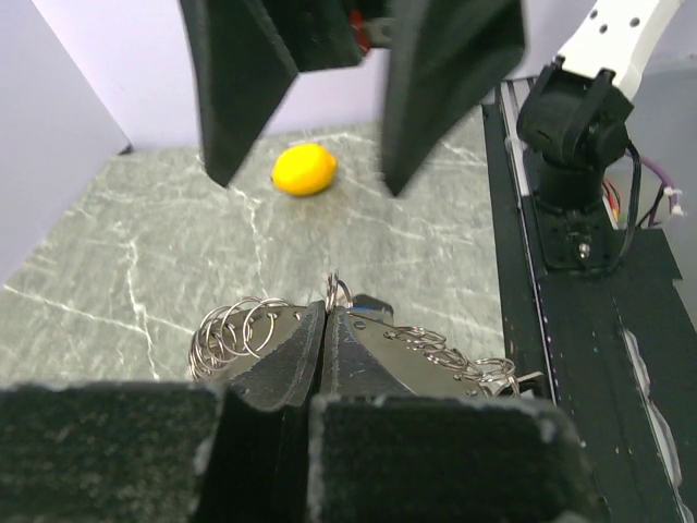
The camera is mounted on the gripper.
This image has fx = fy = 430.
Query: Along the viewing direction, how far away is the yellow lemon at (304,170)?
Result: About 56.7 centimetres from the camera.
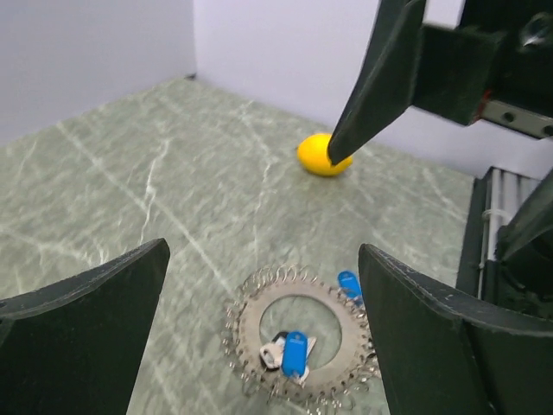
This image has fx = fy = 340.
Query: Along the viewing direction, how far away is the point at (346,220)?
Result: About 49.4 centimetres from the camera.
